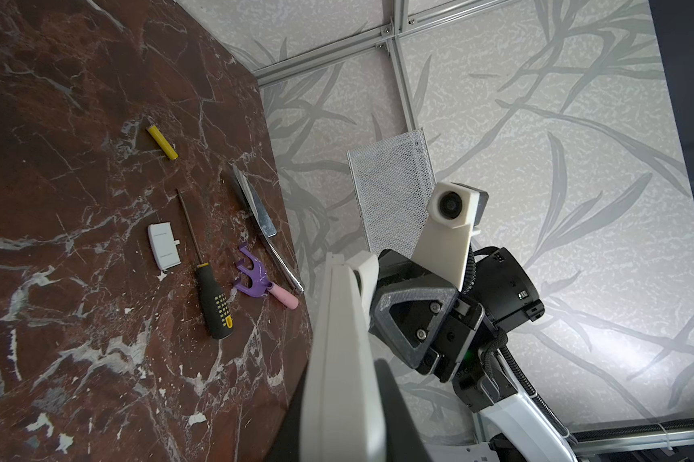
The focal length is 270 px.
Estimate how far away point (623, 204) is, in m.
0.65
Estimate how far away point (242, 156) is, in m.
0.54
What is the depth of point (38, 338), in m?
0.20
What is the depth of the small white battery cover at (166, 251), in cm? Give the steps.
True span ≈ 5.0 cm
Opposite edges: (159, 223), (171, 267)
Span in the image = √((171 - 159)² + (267 - 223)²) = 46 px
Depth = focal length · true span / span in the image = 270 · 5.0 / 46 = 29.3 cm
